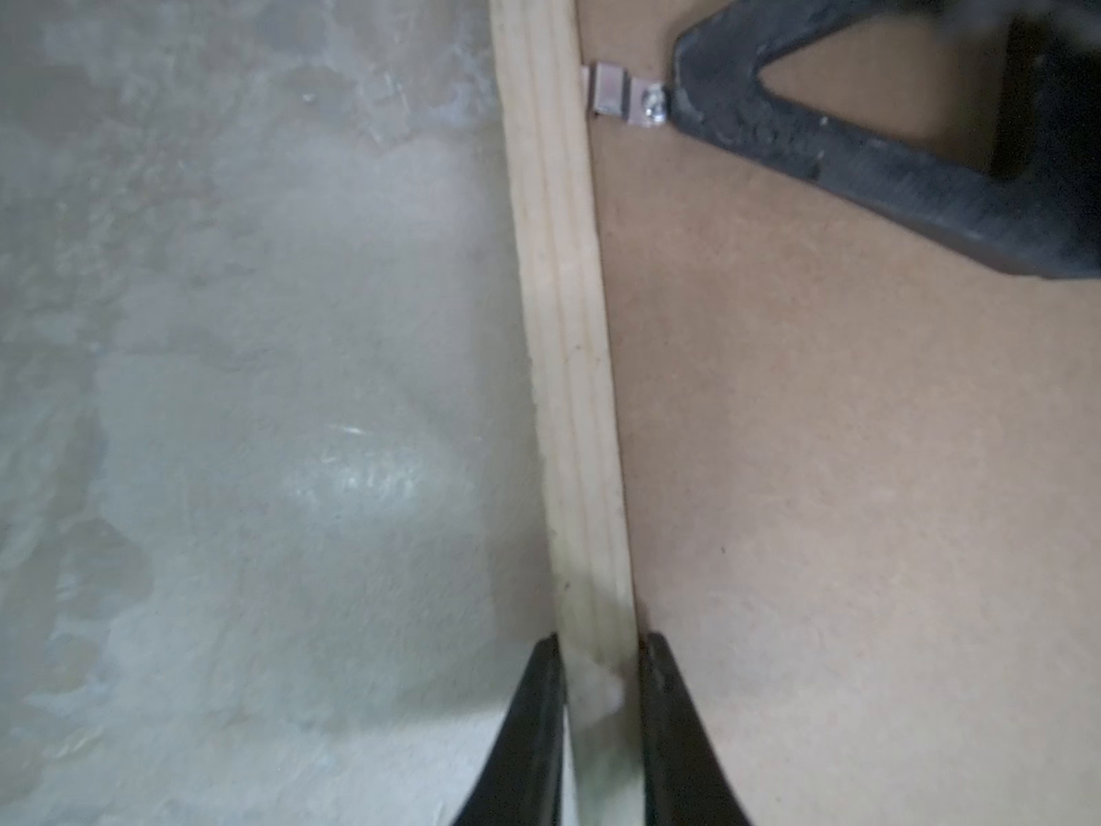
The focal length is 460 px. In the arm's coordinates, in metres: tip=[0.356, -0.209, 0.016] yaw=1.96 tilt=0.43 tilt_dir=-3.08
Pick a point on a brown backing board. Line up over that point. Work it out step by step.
Brown backing board: pixel (955, 474)
Going straight down, the gripper lands at: (599, 660)
Gap right in the picture ~ 0.076 m
Gap up in the picture ~ 0.036 m
Picture right, in the arm's axes = (cos(yaw), sin(yaw)) = (cos(1.96), sin(1.96)) = (-0.379, 0.925)
Picture up, in the arm's axes = (-sin(yaw), cos(yaw)) = (-0.925, -0.379)
Move = gap right * picture right + gap up * picture up = 0.076 * (-0.379, 0.925) + 0.036 * (-0.925, -0.379) = (-0.062, 0.057) m
Target = tip + move = (0.356, -0.209) + (-0.062, 0.057) = (0.294, -0.152) m
Length of the move = sqrt((-0.062)**2 + 0.057**2) = 0.084 m
Lined up to begin with (within 0.02 m)? 0.084 >= 0.02, so no
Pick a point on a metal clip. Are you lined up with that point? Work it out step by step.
Metal clip: pixel (621, 96)
Going straight down, the gripper lands at: (599, 660)
Gap right in the picture ~ 0.004 m
Gap up in the picture ~ 0.102 m
Picture right, in the arm's axes = (cos(yaw), sin(yaw)) = (cos(1.96), sin(1.96)) = (-0.379, 0.925)
Picture up, in the arm's axes = (-sin(yaw), cos(yaw)) = (-0.925, -0.379)
Move = gap right * picture right + gap up * picture up = 0.004 * (-0.379, 0.925) + 0.102 * (-0.925, -0.379) = (-0.096, -0.035) m
Target = tip + move = (0.356, -0.209) + (-0.096, -0.035) = (0.260, -0.244) m
Length of the move = sqrt((-0.096)**2 + (-0.035)**2) = 0.102 m
Lined up (within 0.02 m)? 0.102 >= 0.02, so no
